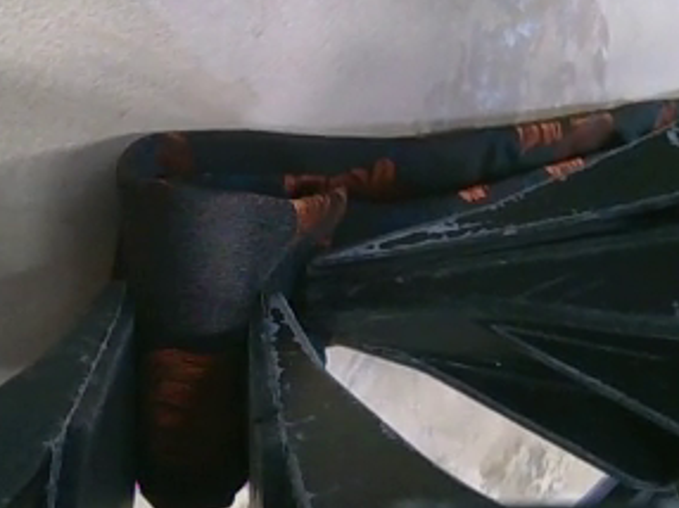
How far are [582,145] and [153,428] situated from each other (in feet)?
0.70

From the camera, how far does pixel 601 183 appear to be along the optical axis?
15.9 cm

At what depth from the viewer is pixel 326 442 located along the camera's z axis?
0.289 ft

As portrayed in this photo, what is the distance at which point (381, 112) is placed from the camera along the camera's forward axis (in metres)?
0.23

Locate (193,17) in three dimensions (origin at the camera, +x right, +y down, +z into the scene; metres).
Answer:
(-0.027, -0.044, 0.169)

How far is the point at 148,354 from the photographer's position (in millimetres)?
127

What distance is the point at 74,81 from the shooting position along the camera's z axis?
15.1 centimetres

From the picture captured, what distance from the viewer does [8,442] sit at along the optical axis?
0.276 ft

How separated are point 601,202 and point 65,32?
0.09 meters

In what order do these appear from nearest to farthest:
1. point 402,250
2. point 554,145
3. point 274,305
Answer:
point 274,305 < point 402,250 < point 554,145

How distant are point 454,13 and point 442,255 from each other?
0.10 m

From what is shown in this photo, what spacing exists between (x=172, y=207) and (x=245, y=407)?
0.098ft

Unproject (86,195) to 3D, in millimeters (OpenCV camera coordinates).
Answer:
(-44, -10, 159)

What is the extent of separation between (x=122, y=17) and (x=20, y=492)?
0.338 ft

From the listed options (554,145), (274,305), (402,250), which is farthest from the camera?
(554,145)

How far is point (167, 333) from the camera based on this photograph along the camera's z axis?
0.13 metres

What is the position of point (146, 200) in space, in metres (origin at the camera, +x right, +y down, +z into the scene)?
(-0.026, -0.007, 0.123)

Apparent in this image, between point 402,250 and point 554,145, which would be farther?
point 554,145

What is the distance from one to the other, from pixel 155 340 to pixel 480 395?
81 millimetres

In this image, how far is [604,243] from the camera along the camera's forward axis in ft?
0.51

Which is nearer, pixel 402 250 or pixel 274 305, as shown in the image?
pixel 274 305

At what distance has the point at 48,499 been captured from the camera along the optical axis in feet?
0.26
